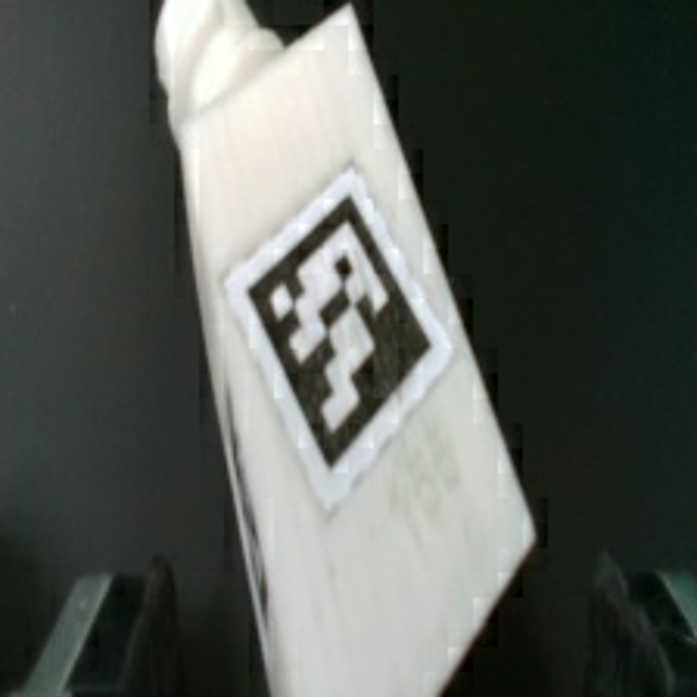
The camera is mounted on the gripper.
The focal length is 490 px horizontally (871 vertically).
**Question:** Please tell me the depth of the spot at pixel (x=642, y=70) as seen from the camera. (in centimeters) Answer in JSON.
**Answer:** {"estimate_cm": 15.8}

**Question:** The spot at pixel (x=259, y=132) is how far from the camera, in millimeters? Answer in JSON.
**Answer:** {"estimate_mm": 79}

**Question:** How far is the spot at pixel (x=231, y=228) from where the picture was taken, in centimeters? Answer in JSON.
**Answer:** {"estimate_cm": 7.3}

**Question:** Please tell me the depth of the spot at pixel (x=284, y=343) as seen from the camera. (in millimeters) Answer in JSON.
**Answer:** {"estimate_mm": 69}

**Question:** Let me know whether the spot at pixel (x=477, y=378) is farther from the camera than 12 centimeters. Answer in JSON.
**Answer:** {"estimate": false}

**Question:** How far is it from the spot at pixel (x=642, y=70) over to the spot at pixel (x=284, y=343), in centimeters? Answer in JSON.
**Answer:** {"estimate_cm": 14.4}

